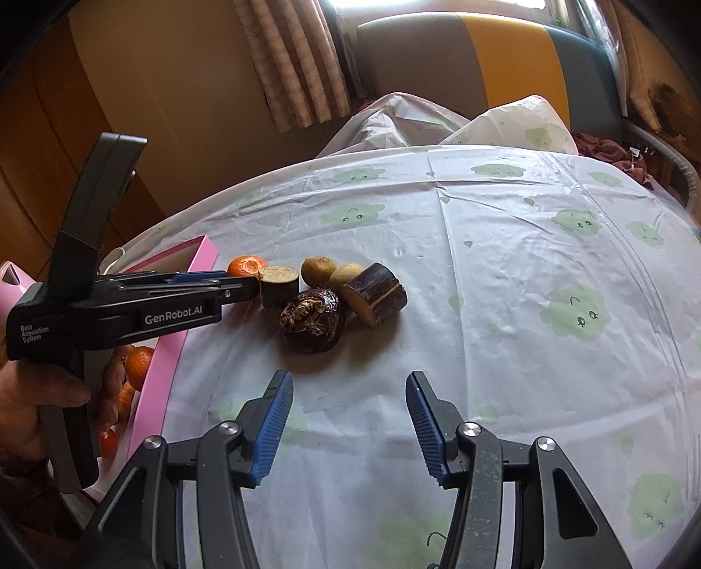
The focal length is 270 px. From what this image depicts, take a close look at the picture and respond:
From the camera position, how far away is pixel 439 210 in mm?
237

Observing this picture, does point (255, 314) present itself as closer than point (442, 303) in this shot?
No

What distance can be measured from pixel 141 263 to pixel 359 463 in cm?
37.1

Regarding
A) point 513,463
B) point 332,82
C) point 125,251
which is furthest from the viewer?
point 332,82

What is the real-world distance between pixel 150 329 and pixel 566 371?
22.3 cm

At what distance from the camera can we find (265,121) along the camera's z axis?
966 mm

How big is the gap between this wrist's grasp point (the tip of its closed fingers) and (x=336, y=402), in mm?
29

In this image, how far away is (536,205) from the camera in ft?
0.684

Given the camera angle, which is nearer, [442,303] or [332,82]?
[442,303]

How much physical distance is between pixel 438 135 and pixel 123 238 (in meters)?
1.612

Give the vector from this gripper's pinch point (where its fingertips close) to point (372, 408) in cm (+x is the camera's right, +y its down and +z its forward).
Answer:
(1.2, 2.0, 1.1)

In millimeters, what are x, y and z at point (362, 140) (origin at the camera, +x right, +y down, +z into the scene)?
(30, -362, 512)

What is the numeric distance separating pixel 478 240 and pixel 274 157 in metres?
1.222

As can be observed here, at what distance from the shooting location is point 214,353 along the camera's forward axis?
19.7cm

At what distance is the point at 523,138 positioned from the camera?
0.356 m

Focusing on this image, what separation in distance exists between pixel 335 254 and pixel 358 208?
0.238ft

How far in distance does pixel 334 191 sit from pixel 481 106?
79.5cm

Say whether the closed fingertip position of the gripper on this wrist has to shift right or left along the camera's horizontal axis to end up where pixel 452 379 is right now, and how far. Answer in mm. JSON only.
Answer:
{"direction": "right", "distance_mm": 57}

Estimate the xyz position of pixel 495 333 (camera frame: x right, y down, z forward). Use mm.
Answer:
(90, 17, 148)

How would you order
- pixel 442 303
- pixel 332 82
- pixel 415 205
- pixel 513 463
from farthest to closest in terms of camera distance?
pixel 332 82 → pixel 415 205 → pixel 442 303 → pixel 513 463

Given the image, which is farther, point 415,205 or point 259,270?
point 415,205

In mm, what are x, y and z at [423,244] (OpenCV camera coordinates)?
(62, -50, 213)

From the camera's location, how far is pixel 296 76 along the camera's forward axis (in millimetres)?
673

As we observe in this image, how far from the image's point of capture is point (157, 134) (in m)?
0.975

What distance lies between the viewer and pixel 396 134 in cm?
46.8

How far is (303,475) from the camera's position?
123mm

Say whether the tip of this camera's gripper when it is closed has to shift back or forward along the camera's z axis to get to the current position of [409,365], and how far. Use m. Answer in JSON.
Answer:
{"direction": "forward", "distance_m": 0.022}
